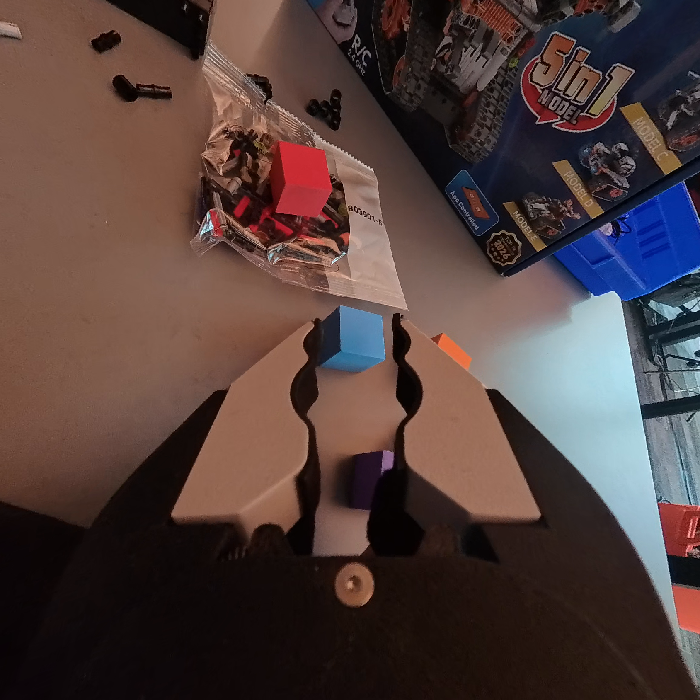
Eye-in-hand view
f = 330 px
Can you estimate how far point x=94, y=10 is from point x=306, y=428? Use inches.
Point x=306, y=428 and point x=94, y=10 sit about 10.1 inches from each other.
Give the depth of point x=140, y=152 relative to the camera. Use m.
The z-distance from the camera to point x=140, y=152 is 0.169 metres.
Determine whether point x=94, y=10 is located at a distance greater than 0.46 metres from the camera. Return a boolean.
false
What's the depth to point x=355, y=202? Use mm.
Relative to the camera, point x=355, y=202 sits at a depth of 223 millimetres.
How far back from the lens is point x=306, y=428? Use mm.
The camera is separated from point x=306, y=428 by 81 millimetres.
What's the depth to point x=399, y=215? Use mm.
The camera sees point x=399, y=215 at a depth of 260 millimetres.
